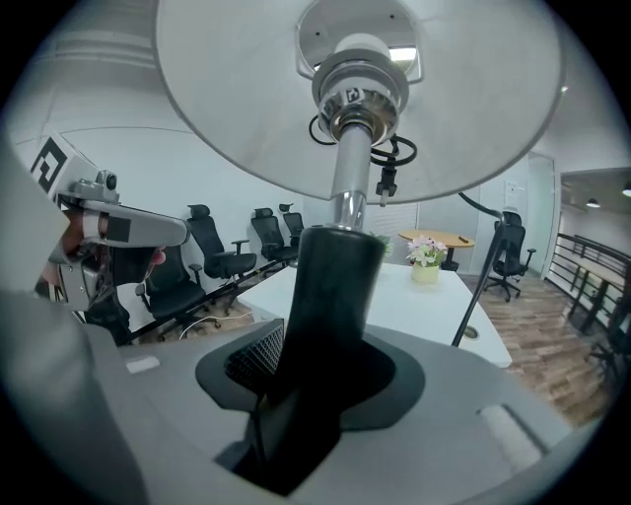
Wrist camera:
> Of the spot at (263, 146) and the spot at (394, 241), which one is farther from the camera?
the spot at (394, 241)
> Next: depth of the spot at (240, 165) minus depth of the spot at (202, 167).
-4.4 feet
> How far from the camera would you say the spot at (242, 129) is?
0.4 feet
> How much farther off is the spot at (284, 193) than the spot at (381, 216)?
1.4 feet
